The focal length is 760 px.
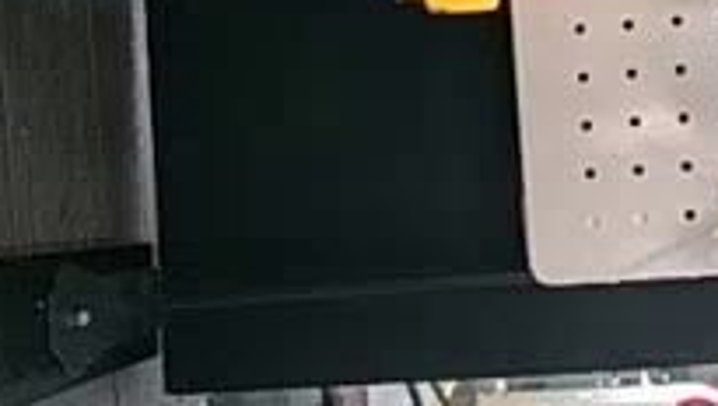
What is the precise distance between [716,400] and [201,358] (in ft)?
11.728

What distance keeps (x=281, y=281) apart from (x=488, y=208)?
0.488ft

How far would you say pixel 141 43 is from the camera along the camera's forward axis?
22.44 inches

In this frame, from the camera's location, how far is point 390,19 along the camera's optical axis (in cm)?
50.3

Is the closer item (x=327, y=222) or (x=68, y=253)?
(x=68, y=253)

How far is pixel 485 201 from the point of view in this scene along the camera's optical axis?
19.38 inches

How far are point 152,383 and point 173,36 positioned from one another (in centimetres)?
24.7

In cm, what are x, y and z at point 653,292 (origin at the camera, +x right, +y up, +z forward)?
(18.9, -5.8, 46.5)

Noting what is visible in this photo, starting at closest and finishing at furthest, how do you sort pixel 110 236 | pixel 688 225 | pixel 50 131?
pixel 688 225, pixel 50 131, pixel 110 236

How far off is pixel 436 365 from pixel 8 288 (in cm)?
24.8

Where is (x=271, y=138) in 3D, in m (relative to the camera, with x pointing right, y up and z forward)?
(-0.056, 0.043, 0.530)

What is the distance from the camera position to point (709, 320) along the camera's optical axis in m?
0.456

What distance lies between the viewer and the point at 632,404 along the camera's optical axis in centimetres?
358.3

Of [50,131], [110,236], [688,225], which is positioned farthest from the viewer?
[110,236]

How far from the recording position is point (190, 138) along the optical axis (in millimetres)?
545

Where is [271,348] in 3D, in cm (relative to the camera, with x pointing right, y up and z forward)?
(-5.6, -9.9, 53.5)

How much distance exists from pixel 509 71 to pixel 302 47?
0.456ft

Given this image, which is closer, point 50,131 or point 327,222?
point 50,131

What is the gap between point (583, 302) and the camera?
0.477 m

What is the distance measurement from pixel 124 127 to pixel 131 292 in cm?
11.2

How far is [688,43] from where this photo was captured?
1.394 ft

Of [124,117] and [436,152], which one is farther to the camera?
[124,117]

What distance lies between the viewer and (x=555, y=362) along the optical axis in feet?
1.588
